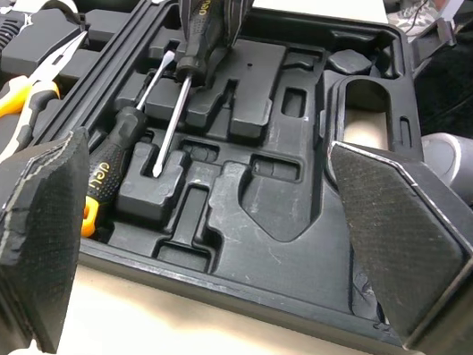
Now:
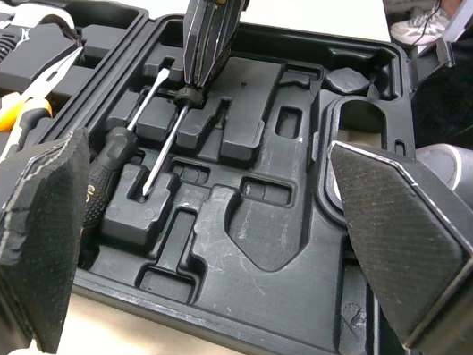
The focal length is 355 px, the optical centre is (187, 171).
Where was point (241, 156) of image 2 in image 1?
[251, 134]
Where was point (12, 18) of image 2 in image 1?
[13, 4]
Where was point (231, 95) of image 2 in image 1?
[237, 75]
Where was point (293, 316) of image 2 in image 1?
[310, 282]
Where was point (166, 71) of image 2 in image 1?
[171, 54]
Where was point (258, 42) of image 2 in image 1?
[261, 25]
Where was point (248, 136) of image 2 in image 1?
[256, 114]
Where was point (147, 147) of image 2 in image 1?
[156, 127]
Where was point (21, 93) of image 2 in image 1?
[27, 76]
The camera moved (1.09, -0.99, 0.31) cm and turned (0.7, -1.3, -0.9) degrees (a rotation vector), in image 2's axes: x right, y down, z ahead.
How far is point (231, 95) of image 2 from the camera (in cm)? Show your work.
Match in image 1: (237, 75)
Lens distortion: small
Without the rotation = (237, 75) rotated by (-0.7, 1.3, 0.9) degrees = (247, 80)
Shift in x = 247 − 231 = 16 px
Pixels from centre = 247 − 187 = 60 px
Depth = (focal length × move right − pixels from centre × move ahead) ÷ shift = (355 × 1.09 − 60 × 0.31) ÷ 16 = (386.95 − 18.6) ÷ 16 = 368.35 ÷ 16 = 23.0 cm
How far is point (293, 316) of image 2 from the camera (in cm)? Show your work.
Match in image 1: (310, 282)
Lens distortion: small
Without the rotation = (310, 282) rotated by (-0.7, 1.3, 0.9) degrees = (318, 290)
Shift in y = 290 − 316 = -26 px
Pixels from centre = 290 − 171 = 119 px
Depth = (focal length × move down − pixels from centre × move ahead) ÷ shift = (355 × (-0.99) − 119 × 0.31) ÷ (-26) = (-351.45 − 36.89) ÷ (-26) = -388.34 ÷ (-26) = 14.9 cm
